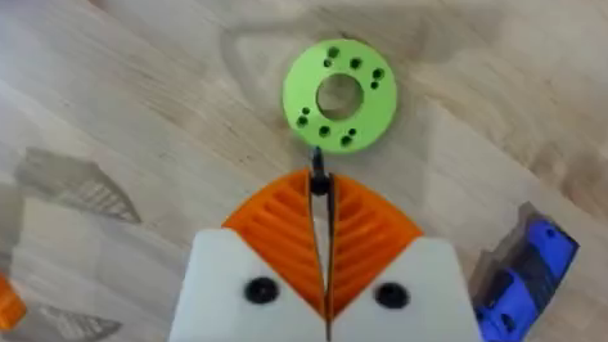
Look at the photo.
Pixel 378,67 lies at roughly 354 mm from the camera.
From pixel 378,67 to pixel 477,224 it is 167 mm.
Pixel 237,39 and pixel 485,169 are 232 mm apart.
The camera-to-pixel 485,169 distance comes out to 396 mm.
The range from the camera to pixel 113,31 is 366 mm.
